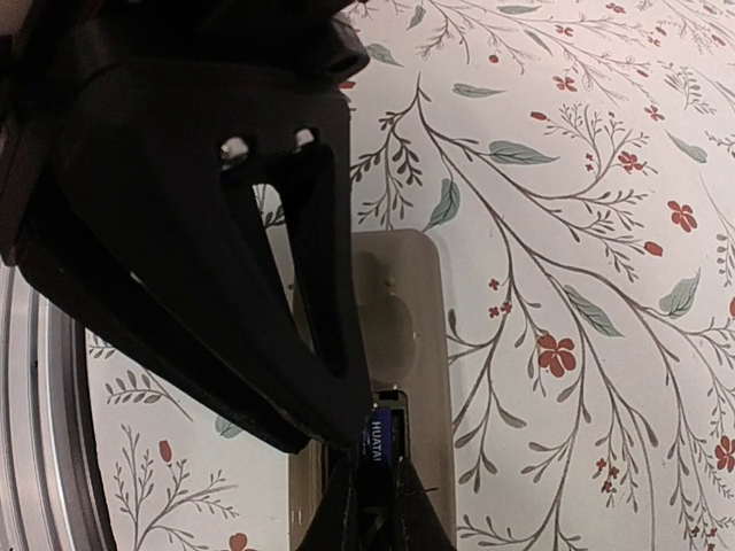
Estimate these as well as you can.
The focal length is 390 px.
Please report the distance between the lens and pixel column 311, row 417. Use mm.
69
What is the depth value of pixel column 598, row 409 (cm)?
11.3
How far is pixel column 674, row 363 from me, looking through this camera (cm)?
11.4
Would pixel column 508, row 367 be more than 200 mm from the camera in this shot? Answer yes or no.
no
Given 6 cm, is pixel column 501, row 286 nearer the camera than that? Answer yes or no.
no
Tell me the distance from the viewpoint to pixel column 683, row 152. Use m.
0.152
